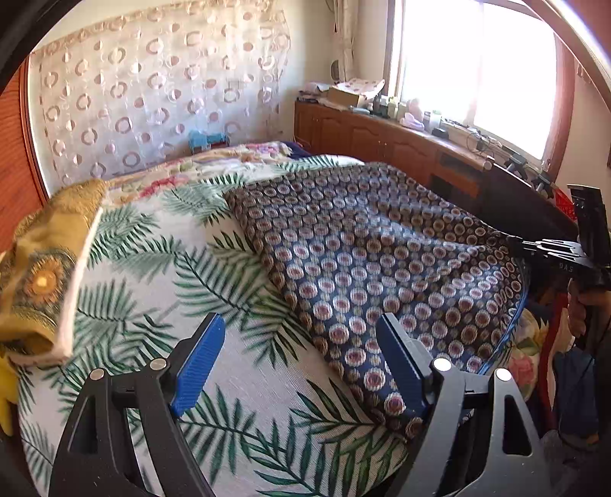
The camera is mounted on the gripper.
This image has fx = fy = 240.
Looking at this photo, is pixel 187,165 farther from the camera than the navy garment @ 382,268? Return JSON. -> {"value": true}
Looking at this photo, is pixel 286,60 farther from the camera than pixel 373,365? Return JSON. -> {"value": true}
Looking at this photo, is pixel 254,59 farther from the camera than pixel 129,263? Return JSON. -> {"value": true}
